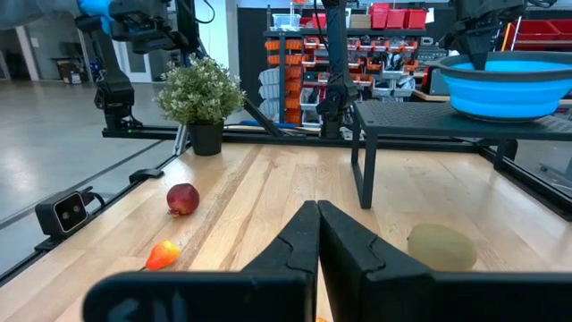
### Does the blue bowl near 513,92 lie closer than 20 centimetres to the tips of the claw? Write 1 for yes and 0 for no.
0

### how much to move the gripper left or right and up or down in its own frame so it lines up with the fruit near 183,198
left: 16.4 centimetres and down: 14.3 centimetres

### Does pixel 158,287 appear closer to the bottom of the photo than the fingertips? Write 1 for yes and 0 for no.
1

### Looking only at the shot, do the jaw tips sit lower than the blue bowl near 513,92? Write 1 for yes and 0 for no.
1

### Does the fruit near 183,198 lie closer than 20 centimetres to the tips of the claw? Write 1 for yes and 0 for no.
0

